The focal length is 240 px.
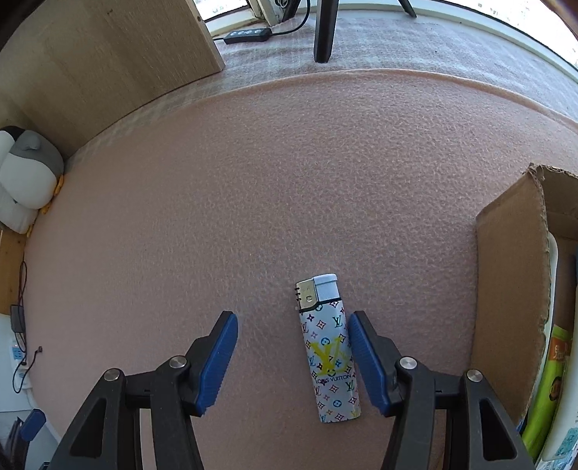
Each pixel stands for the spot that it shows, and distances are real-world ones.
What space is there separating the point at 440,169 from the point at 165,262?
204 mm

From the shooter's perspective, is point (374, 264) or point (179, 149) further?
point (179, 149)

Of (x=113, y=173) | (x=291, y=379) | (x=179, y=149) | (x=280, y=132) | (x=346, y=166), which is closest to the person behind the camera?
(x=291, y=379)

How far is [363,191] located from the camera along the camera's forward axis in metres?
0.14

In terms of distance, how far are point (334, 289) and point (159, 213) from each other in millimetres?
151

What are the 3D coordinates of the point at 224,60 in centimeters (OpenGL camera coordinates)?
(-7.7, 21.3, -22.5)

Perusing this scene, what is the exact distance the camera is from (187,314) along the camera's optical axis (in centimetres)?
14.6

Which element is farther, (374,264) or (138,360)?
(138,360)

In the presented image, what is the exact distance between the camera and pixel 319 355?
0.353 ft

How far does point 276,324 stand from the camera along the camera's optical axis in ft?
0.43

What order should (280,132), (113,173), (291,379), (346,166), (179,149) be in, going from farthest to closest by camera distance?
(113,173) > (179,149) > (280,132) > (346,166) > (291,379)

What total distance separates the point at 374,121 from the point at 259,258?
0.410 feet

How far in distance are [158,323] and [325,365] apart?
0.12 metres

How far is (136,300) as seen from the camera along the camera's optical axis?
16.2 cm

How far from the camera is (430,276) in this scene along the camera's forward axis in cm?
11.5

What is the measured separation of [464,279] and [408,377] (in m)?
0.08

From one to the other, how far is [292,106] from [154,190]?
138 mm

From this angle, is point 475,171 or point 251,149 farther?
point 251,149

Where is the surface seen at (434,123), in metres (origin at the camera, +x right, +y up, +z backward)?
(0.106, 0.085, -0.138)

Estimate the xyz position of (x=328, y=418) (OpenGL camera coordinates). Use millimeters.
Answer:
(21, -98, -99)

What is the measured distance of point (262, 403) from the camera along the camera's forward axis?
11.8cm

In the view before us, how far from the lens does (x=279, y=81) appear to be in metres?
0.18

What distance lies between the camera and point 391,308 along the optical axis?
116mm
